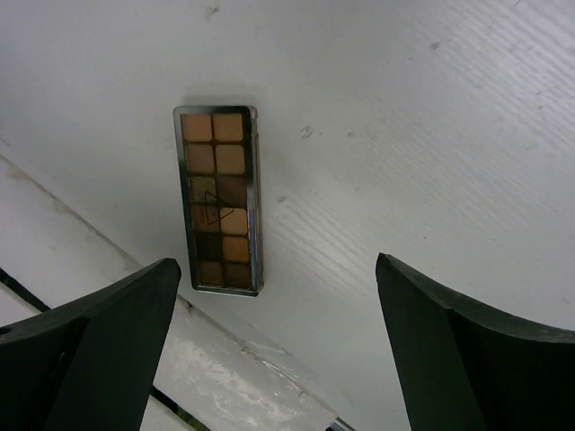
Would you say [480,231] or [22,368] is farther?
[480,231]

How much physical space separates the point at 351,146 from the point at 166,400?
27.2 cm

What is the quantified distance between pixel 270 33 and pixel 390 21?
0.217 ft

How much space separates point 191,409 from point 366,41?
1.022 feet

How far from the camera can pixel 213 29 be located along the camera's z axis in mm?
209

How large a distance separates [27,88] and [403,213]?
27.1cm

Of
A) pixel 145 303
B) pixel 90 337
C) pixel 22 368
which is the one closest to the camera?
pixel 22 368

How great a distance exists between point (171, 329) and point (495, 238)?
0.24 m

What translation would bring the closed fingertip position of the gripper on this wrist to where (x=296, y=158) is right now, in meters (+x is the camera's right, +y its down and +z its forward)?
(0.010, -0.056, 0.073)

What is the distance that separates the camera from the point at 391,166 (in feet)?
0.69

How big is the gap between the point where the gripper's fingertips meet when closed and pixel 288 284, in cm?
10.5

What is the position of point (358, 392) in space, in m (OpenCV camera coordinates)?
(0.053, 0.132, 0.267)

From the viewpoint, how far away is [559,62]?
0.583 feet

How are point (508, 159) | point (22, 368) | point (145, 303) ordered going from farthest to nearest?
point (508, 159), point (145, 303), point (22, 368)

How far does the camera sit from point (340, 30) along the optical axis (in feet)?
0.64

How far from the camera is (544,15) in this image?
0.568 feet

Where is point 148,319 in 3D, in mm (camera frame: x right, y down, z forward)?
(-47, 34, 117)

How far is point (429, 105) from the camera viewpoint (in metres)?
0.20

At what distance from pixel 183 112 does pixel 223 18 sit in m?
0.06

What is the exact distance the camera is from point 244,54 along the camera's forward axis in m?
0.21

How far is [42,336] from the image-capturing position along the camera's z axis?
2.77 inches

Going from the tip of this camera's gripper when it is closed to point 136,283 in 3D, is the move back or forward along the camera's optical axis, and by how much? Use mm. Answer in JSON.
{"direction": "back", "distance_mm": 38}

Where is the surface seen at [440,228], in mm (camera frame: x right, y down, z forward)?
(93, 6, 216)

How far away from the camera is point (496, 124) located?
0.19 metres

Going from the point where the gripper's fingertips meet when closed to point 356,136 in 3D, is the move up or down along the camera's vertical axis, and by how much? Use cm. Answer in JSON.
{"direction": "up", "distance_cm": 6.8}

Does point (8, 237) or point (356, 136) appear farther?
point (8, 237)

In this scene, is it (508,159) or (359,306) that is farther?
(359,306)
